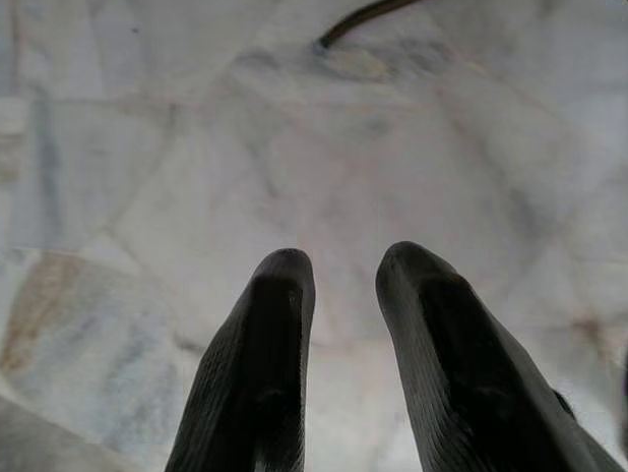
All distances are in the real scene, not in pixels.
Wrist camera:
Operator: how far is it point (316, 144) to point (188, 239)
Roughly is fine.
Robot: Approximately 0.31 metres.
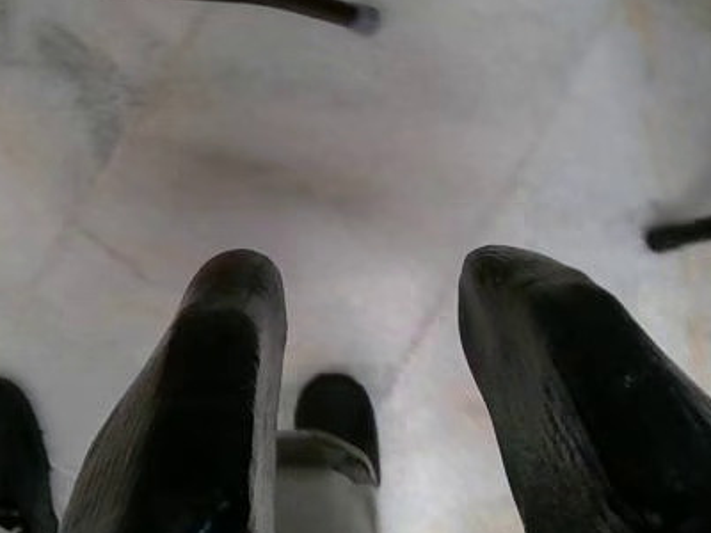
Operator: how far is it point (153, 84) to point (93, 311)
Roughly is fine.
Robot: Approximately 0.22 metres.
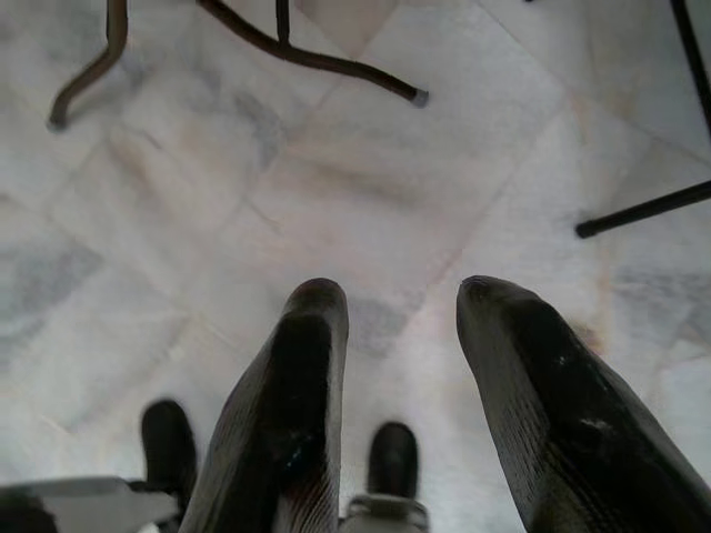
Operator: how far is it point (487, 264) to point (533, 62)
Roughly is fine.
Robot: Approximately 0.37 metres.
